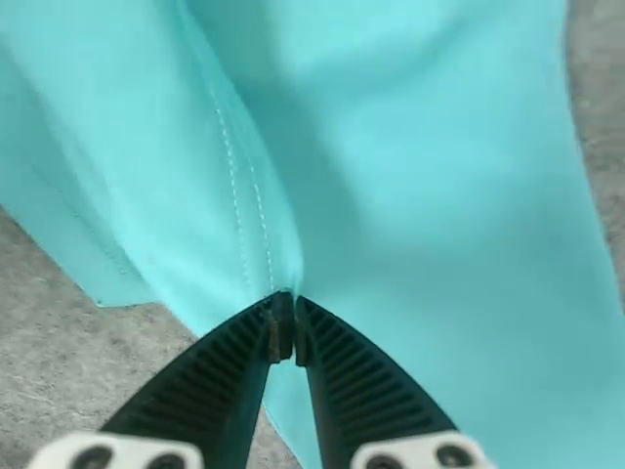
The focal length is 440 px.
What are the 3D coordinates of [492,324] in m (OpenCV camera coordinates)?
(0.064, 0.034, 0.166)

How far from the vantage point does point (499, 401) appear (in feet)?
0.581

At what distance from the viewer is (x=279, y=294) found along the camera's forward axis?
0.422 feet

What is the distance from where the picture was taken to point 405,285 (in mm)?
161

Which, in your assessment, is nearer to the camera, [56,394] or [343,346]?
[343,346]

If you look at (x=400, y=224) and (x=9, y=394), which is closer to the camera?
(x=400, y=224)

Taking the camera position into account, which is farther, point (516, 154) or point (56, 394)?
point (56, 394)

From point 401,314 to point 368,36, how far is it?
3.77 inches

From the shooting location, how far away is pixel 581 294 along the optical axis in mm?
161

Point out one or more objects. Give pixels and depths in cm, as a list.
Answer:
- teal shirt (420, 157): 14.5 cm

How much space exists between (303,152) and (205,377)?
8.0 centimetres

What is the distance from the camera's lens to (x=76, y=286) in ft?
0.591

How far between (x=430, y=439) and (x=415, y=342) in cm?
9.5

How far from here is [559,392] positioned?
0.573ft

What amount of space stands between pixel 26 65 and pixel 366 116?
0.107 m

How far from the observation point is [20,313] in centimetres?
18.7

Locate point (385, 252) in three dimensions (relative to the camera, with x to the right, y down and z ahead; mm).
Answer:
(23, 6, 157)

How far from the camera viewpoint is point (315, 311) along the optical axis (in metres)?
0.122
